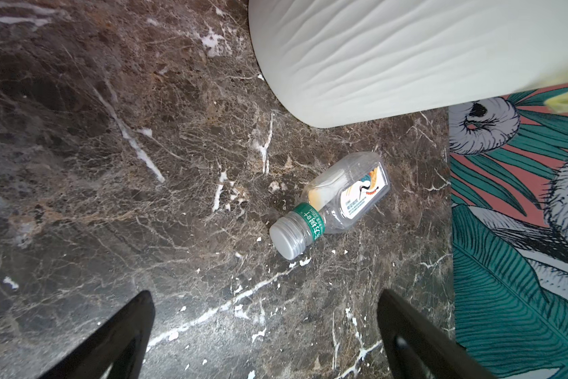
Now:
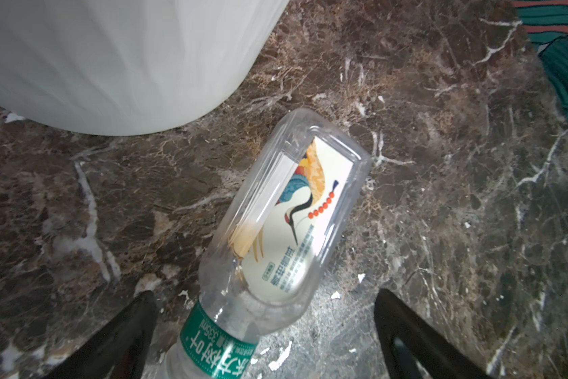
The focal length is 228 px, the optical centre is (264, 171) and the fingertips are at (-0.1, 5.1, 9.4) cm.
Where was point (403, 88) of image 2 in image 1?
[392, 176]
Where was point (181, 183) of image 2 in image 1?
[301, 151]
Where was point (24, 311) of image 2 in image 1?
[234, 161]
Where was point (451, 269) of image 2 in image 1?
[380, 280]
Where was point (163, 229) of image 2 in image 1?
[288, 166]
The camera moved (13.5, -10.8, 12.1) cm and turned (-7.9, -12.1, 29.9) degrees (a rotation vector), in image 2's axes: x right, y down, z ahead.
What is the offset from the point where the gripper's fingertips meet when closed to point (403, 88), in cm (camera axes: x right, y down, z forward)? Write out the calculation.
Same point in image 1: (392, 176)
Lens distortion: small
Without the rotation = (392, 176) rotated by (7.9, 12.1, -29.9) degrees = (441, 53)
Disparity in x = 441 - 403 = 38 px
Pixels from centre = 441 - 264 = 177 px
Depth = (focal length * move right - pixels from centre * move ahead) / disparity = (228 * 13.5 - 177 * 12.1) / 38 = (3078 - 2141.7) / 38 = 936.3 / 38 = 24.6 cm
Right of the camera: about 15.1 cm
Down from the camera: about -8.4 cm
Offset = (right, down, depth) - fingertips = (15.1, -8.4, 24.6) - (-0.1, 5.1, 9.4) = (15.2, -13.5, 15.2) cm
If I closed now, would that point be between the fingertips? no
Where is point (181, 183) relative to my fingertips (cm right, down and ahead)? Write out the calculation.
Same point in image 1: (301, 151)
Lens distortion: small
Without the rotation = (301, 151) rotated by (7.9, 12.1, -29.9) degrees = (327, 88)
Disparity in x = 327 - 181 = 146 px
Pixels from centre = 327 - 264 = 63 px
Depth = (focal length * move right - pixels from centre * move ahead) / disparity = (228 * 13.5 - 63 * 12.1) / 146 = (3078 - 762.3) / 146 = 2315.7 / 146 = 15.9 cm
Right of the camera = (x - centre x) * depth / focal length = (181 - 264) * 15.9 / 228 = -5.8 cm
Down from the camera = (y - centre y) * depth / focal length = (183 - 171) * 15.9 / 228 = 0.8 cm
Offset = (right, down, depth) - fingertips = (-5.8, 0.8, 15.9) - (-0.1, 5.1, 9.4) = (-5.7, -4.3, 6.5) cm
If I closed now, would that point be between the fingertips? no
